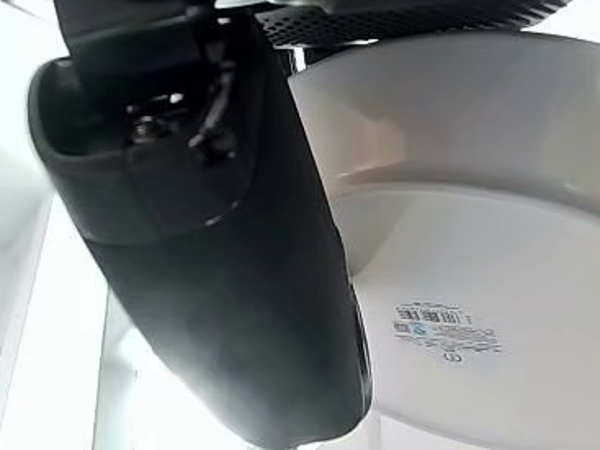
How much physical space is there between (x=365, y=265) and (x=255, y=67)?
8.4 cm

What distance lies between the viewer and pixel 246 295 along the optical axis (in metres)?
0.067

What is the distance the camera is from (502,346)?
0.139 m

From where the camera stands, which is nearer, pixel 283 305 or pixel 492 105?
pixel 283 305

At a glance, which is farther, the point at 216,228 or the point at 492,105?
the point at 492,105

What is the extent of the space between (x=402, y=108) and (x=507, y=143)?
2.3 centimetres

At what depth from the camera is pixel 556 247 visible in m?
0.101

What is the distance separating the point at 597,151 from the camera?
0.091m

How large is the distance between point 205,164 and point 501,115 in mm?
67

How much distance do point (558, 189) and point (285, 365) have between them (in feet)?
0.202

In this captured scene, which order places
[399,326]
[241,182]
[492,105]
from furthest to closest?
[399,326], [492,105], [241,182]

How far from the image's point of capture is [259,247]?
63 mm

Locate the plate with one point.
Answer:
(587, 259)

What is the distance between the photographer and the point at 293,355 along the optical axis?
0.252 feet

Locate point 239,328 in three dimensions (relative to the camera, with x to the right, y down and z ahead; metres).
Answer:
(-0.008, 0.014, 0.071)

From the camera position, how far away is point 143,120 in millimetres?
56

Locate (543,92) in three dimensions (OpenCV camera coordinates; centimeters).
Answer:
(4.9, -2.6, 9.3)

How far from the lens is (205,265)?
63 millimetres
